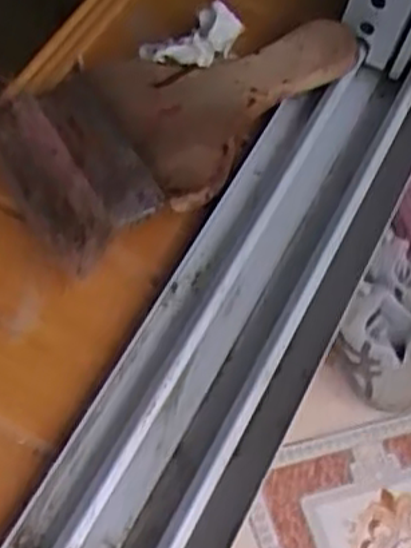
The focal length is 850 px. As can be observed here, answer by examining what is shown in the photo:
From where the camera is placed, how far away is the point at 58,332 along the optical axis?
36.4 centimetres

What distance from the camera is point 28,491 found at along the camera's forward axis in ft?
1.079

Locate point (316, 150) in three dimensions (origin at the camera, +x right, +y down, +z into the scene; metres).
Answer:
(0.056, -0.062, 0.434)

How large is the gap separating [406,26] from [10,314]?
0.251 m

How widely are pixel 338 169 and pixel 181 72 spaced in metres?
0.092

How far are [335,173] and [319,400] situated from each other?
907mm

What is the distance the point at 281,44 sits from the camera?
435 mm

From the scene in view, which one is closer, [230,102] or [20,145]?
[20,145]

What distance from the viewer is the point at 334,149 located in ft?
1.438

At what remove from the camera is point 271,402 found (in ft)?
1.209

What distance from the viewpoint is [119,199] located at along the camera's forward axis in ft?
1.235

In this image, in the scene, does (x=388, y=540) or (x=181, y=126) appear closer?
(x=181, y=126)

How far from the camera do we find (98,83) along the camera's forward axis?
0.428 m

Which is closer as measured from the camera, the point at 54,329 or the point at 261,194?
the point at 54,329

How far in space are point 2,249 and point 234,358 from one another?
0.117 m

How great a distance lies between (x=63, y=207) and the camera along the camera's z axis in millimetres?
353

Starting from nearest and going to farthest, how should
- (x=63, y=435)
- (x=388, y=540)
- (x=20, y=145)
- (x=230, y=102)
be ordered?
(x=63, y=435), (x=20, y=145), (x=230, y=102), (x=388, y=540)

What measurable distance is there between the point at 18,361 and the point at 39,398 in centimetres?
2.0

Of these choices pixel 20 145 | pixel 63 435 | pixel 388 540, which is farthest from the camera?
pixel 388 540

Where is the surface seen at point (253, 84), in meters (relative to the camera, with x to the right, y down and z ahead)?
(0.023, -0.093, 0.418)

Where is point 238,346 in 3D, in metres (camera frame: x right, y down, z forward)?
(0.015, 0.032, 0.383)

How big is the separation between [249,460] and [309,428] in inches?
37.38

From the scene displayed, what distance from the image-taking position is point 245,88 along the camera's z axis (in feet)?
1.373
